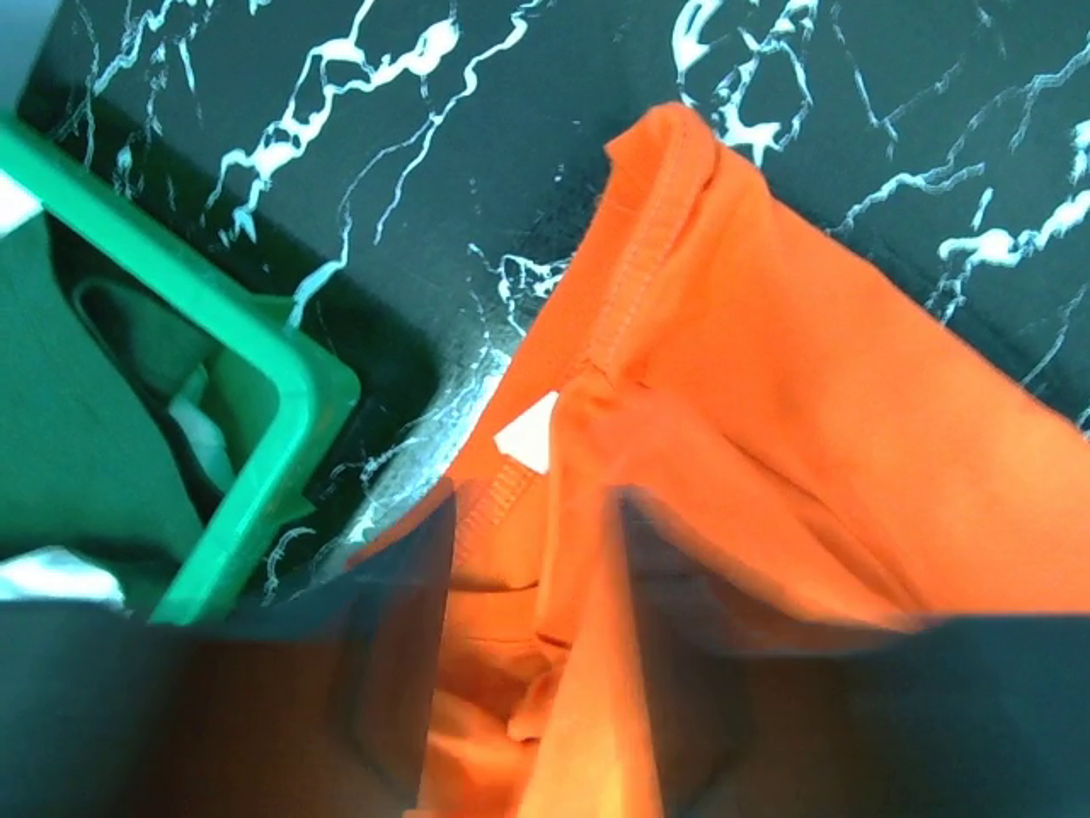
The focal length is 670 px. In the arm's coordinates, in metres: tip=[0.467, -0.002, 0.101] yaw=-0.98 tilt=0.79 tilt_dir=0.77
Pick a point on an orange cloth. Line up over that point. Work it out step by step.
Orange cloth: at (823, 443)
Where the gripper would land: (580, 452)
Error right in the picture ≈ 0.081 m
Error up in the picture ≈ 0.004 m
Picture right, in the arm's axes = (cos(yaw), sin(yaw)) = (cos(-0.98), sin(-0.98)) = (0.557, -0.830)
Picture up, in the arm's axes = (-sin(yaw), cos(yaw)) = (0.830, 0.557)
Move = error right × picture right + error up × picture up = 0.081 × (0.557, -0.830) + 0.004 × (0.830, 0.557) = (0.048, -0.065) m
Target = tip + move = (0.467, -0.002) + (0.048, -0.065) = (0.515, -0.067) m
Distance to move = √(0.048² + (-0.065)²) = 0.081 m
Lined up before the move (within 0.02 m)? 0.081 ≥ 0.02, so no
